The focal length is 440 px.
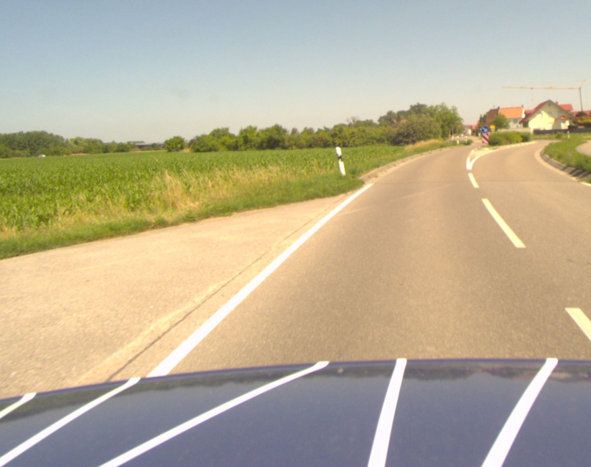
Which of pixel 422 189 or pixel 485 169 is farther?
pixel 485 169

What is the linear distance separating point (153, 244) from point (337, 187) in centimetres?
586

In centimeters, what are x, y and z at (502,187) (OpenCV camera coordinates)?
(555, -110, 1115)

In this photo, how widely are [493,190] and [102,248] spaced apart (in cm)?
848

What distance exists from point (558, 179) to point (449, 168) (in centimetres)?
522

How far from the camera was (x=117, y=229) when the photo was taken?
28.7ft

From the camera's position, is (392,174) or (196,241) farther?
(392,174)

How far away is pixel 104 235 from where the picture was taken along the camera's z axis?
7.99 m

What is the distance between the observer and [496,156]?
2244 cm

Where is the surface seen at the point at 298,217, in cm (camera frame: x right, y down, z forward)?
(12, -33, 918)

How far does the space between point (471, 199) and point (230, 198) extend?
5.72m

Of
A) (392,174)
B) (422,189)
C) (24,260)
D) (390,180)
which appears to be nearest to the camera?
(24,260)

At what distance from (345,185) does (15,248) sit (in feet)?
24.4

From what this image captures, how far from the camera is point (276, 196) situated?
36.8ft

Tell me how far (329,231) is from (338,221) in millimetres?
780

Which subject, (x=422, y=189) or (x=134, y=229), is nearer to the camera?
(x=134, y=229)

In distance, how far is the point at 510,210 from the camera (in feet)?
26.9

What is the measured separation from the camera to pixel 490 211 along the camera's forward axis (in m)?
8.25

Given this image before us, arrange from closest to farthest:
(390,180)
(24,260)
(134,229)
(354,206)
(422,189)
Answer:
(24,260)
(134,229)
(354,206)
(422,189)
(390,180)

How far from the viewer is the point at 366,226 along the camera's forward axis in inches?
314

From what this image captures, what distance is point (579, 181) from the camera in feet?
38.9

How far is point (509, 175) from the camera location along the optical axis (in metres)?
13.7

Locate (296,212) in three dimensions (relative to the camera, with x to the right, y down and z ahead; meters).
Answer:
(0.10, -0.45, 9.75)
